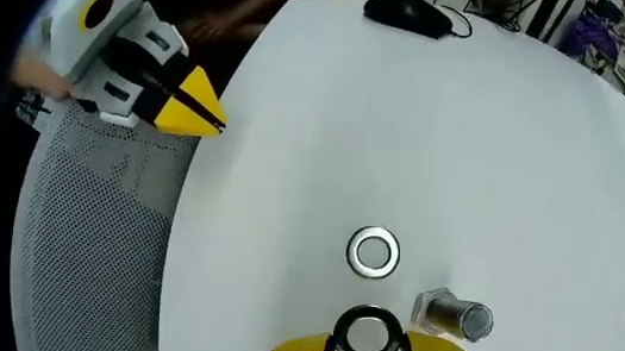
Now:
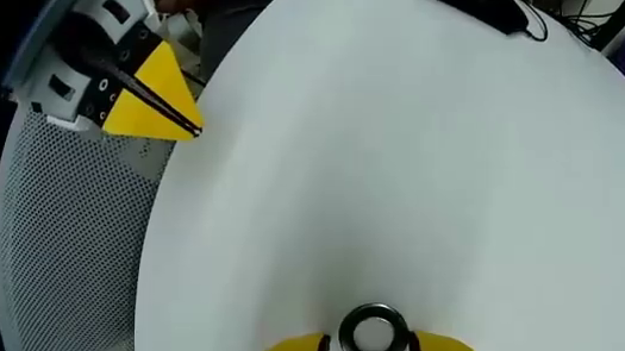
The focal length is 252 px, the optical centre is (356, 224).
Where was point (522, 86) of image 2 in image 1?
[451, 74]
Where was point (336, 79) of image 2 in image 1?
[311, 94]
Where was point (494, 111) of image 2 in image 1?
[429, 96]
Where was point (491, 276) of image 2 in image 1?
[448, 206]
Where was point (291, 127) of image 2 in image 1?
[284, 130]
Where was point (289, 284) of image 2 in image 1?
[296, 235]
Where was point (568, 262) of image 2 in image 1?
[516, 191]
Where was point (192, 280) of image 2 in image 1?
[215, 251]
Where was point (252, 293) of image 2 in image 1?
[267, 248]
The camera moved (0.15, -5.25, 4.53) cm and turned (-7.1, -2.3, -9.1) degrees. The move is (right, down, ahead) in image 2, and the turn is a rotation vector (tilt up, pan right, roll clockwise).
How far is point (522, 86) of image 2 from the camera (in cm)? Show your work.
Match in image 1: (451, 74)
Lens distortion: too large to triangulate
Estimated depth ≈ 14.2 cm
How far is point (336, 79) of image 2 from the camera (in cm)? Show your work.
Match in image 1: (311, 94)
Lens distortion: too large to triangulate
Estimated depth ≈ 14.5 cm
